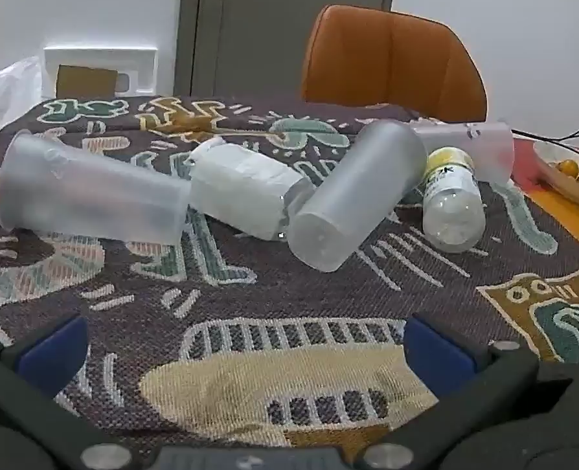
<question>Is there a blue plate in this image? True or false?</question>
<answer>False</answer>
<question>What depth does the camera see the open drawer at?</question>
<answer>I can't tell, because I don't see any open drawer.</answer>
<question>farther from camera: the spot at pixel (181, 134) or the spot at pixel (321, 198)?</question>
<answer>The spot at pixel (181, 134)</answer>
<question>Find a purple cartoon-patterned cloth and give the pixel.</question>
<answer>(273, 294)</answer>
<question>I'm checking: the spot at pixel (10, 14) further than 60 centimeters from the camera? True or false?</question>
<answer>True</answer>
